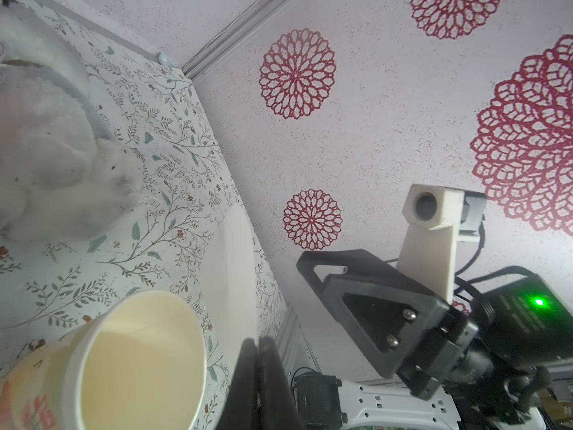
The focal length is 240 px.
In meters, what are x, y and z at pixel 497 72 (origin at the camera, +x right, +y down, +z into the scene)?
(0.445, -0.283, 0.556)

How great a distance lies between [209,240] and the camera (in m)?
0.49

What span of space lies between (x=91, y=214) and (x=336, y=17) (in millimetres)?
668

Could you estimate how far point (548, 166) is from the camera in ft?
1.86

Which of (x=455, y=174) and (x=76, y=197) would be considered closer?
(x=76, y=197)

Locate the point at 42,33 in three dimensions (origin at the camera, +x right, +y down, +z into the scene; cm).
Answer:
(-23.0, -16.1, 20.3)

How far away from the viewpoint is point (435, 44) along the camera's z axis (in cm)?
56.9

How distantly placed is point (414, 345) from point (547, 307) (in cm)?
12.8

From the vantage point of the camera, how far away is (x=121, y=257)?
30.8cm

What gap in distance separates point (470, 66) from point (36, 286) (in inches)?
32.43

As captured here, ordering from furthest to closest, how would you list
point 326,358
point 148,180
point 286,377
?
point 326,358
point 148,180
point 286,377

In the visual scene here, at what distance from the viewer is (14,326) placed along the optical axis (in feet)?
0.64

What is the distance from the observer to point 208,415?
35.1 cm

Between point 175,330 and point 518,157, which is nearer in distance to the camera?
point 175,330

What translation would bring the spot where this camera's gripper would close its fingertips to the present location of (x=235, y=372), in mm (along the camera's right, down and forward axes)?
(-6, -6, -25)

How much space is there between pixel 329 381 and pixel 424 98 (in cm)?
60.5

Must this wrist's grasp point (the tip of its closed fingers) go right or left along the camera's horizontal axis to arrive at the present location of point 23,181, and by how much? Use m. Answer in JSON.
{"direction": "left", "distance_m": 0.179}

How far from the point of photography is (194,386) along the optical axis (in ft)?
0.52

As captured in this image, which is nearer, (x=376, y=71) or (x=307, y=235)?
(x=376, y=71)

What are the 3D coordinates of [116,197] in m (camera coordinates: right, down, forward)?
(-0.160, -0.015, 0.212)

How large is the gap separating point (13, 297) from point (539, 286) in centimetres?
46.8

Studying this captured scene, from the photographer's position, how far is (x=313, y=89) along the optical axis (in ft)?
2.12

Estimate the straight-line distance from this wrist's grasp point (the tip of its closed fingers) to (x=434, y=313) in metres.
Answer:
0.13

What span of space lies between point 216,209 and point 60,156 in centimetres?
38.8

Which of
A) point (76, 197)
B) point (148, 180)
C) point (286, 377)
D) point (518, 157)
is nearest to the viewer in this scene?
point (286, 377)

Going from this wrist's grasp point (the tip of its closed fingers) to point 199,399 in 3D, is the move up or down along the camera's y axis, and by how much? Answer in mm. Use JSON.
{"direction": "down", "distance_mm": 65}

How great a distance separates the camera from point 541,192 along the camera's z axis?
579 millimetres
